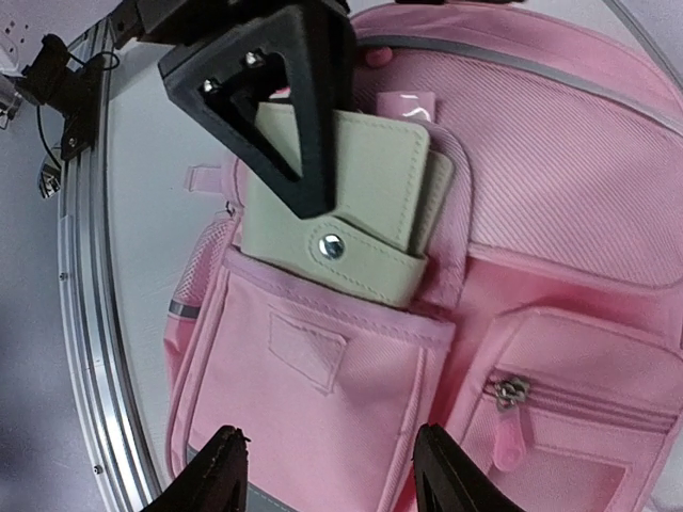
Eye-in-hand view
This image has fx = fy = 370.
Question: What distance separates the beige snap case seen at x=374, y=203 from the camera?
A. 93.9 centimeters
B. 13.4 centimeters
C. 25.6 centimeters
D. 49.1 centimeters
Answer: B

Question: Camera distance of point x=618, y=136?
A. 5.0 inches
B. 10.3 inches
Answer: A

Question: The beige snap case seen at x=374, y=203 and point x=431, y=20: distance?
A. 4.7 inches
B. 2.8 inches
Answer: A

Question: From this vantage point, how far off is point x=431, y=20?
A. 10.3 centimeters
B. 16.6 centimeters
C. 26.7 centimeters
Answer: B

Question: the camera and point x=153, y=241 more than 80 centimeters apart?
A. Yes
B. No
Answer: B

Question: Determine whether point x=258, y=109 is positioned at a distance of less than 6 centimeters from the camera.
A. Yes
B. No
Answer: B

